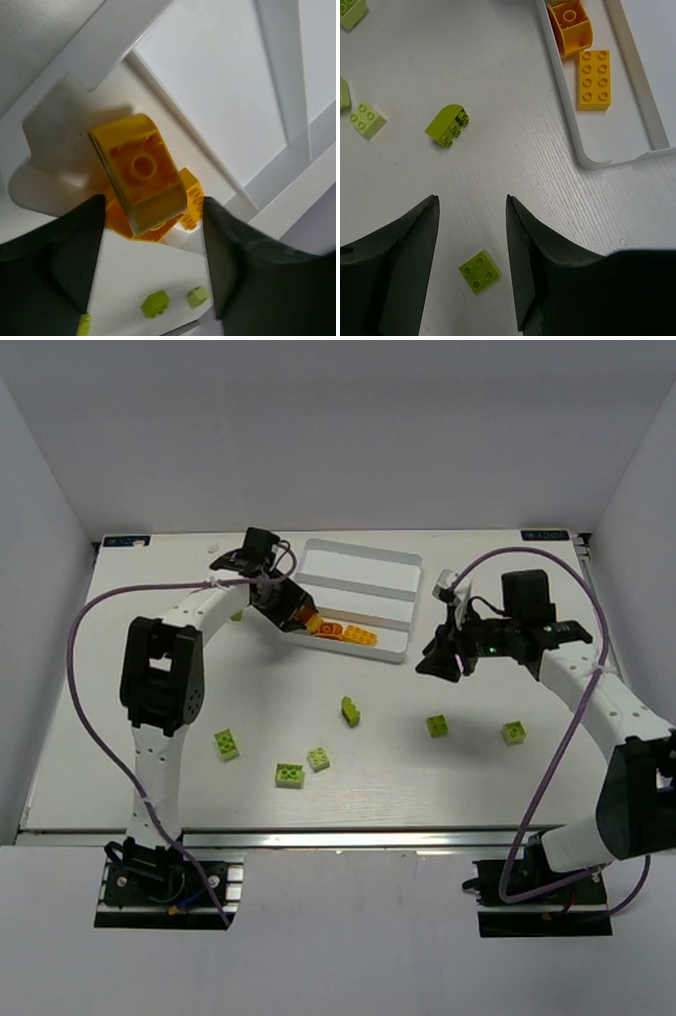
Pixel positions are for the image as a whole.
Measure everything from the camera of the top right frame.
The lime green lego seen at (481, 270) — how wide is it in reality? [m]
From the image, the width of the lime green lego seen at (481, 270) is estimated at 0.034 m.
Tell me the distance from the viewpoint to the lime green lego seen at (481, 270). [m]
From the viewpoint of this photo, the lime green lego seen at (481, 270) is 0.277 m away.
